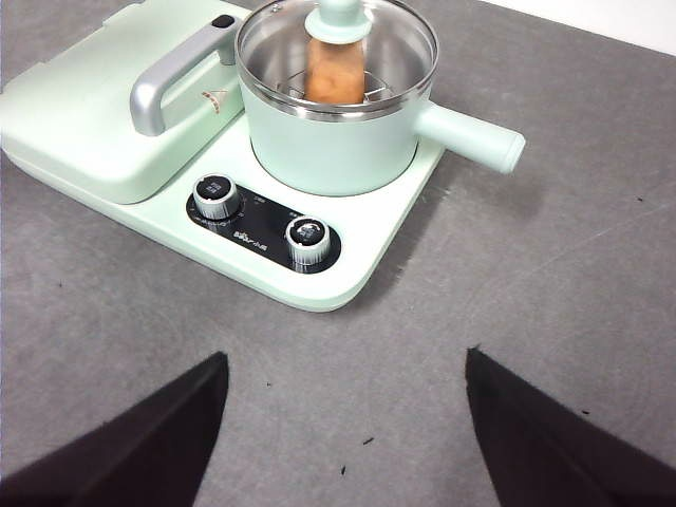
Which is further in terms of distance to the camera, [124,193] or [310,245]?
[124,193]

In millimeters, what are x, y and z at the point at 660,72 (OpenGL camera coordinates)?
(404, 231, -613)

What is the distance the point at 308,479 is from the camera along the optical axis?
327 millimetres

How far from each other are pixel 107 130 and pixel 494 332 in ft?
1.165

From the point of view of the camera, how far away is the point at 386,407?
0.356m

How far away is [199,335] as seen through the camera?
383mm

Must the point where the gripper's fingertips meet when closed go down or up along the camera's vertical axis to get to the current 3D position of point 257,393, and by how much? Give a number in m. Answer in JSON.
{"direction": "down", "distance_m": 0.077}

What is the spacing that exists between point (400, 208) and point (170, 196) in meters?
0.190

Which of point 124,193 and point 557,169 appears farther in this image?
point 557,169

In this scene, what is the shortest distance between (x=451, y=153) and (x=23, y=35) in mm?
554

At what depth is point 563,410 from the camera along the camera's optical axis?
3.54 inches

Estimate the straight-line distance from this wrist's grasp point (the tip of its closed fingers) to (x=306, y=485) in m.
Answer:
0.241

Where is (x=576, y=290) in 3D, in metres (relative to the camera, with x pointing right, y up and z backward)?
(0.202, -0.035, -0.421)

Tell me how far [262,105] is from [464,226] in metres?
0.222

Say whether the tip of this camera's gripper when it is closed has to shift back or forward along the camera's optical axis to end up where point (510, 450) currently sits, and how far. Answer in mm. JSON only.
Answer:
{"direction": "back", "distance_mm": 28}

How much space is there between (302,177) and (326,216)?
3.7cm

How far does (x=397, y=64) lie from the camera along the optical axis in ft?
1.355

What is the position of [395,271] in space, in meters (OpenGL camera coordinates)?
(0.044, -0.018, -0.425)

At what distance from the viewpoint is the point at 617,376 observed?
377 mm

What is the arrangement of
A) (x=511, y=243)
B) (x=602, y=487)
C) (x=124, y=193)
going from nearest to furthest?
(x=602, y=487) < (x=124, y=193) < (x=511, y=243)

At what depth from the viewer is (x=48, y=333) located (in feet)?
1.240

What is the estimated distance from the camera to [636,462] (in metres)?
0.073

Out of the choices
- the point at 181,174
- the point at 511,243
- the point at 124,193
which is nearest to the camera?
the point at 124,193

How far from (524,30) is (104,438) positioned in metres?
0.726

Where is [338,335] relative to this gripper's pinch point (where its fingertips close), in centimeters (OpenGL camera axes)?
(-0.7, -3.9, -26.4)

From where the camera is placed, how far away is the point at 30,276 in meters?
0.407

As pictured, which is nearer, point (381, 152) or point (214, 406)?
point (214, 406)
